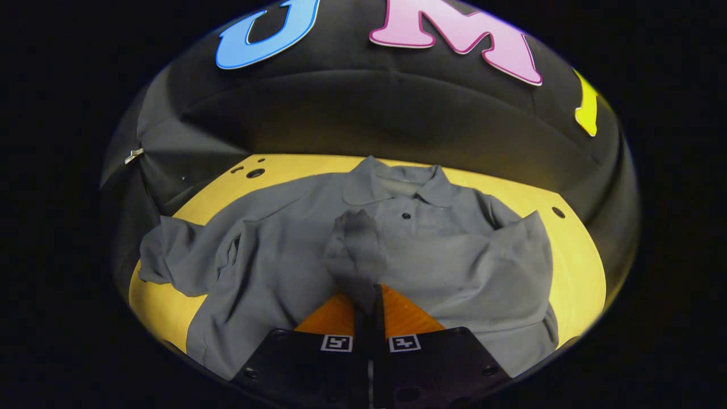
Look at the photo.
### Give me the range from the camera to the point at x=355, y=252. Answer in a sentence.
The point at x=355, y=252 has a depth from the camera of 206 mm.

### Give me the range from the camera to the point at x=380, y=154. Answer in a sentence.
The point at x=380, y=154 has a depth from the camera of 436 mm.

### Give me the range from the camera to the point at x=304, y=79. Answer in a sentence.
The point at x=304, y=79 has a depth from the camera of 271 mm.

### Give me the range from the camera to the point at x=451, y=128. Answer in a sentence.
The point at x=451, y=128 has a depth from the camera of 329 mm.

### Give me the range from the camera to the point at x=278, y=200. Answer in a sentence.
The point at x=278, y=200 has a depth from the camera of 293 mm.

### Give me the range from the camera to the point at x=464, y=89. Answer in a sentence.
The point at x=464, y=89 has a depth from the camera of 240 mm.

